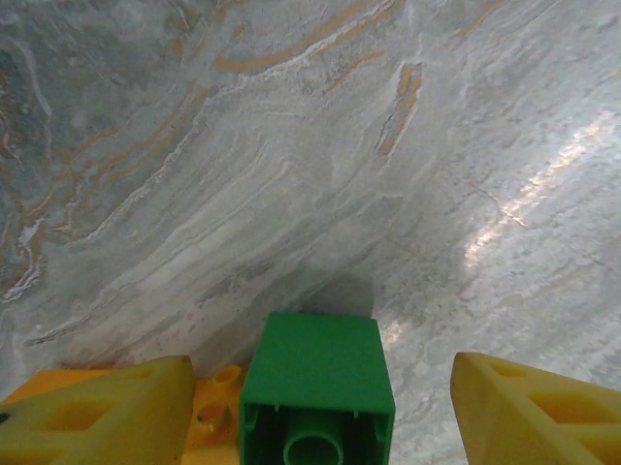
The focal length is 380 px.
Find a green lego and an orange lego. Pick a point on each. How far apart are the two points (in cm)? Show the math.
Green lego: at (315, 372), depth ≈ 8.7 cm
Orange lego: at (214, 407), depth ≈ 10.4 cm
Gap in the image plane ≈ 3.2 cm
Depth gap = 10.4 − 8.7 = 1.7 cm
Distance = √(gap in the image plane² + depth gap²) = √(3.2² + 1.7²) = 3.6 cm
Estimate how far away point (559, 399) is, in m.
0.069
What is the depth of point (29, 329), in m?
0.124
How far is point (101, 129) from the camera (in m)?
0.106
